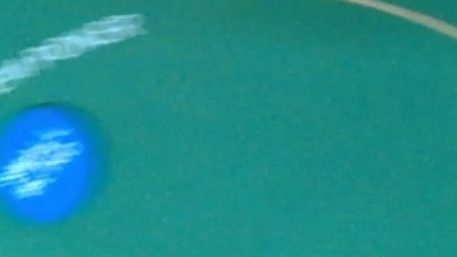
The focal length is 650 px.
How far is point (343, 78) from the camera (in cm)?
26.3
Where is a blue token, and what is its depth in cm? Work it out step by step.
Location: (47, 156)
Edges: (45, 106), (45, 223)
Size in the image = 223 − 106 = 117 px
Real size ≈ 4.9 cm
Distance from the camera = focal length × real size ÷ size in the image = 650 × 4.9 ÷ 117 = 27.2 cm
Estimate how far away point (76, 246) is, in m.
0.27
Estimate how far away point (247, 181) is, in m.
0.26
